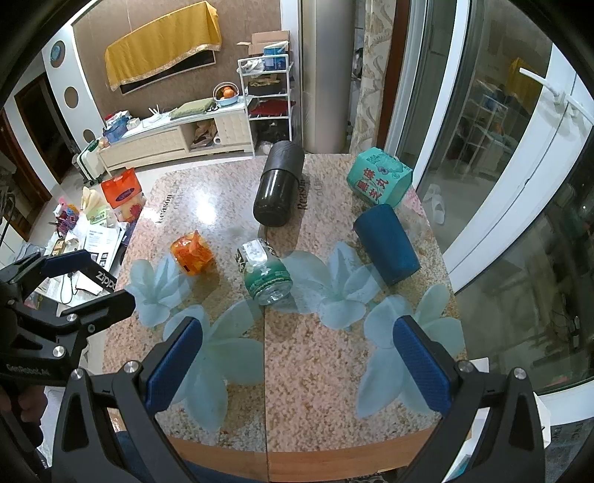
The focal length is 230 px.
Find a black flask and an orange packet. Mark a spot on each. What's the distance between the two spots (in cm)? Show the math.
Black flask: pixel (277, 186), depth ≈ 37.8 cm
Orange packet: pixel (191, 253), depth ≈ 32.4 cm
Gap in the image plane ≈ 17.1 cm
Depth gap = 37.8 - 32.4 = 5.4 cm
Total distance = √(gap in the image plane² + depth gap²) = √(17.1² + 5.4²) = 17.9 cm
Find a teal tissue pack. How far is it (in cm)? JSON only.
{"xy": [379, 182], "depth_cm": 36.2}
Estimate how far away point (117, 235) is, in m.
0.743
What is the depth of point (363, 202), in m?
0.443
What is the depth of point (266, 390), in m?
0.274
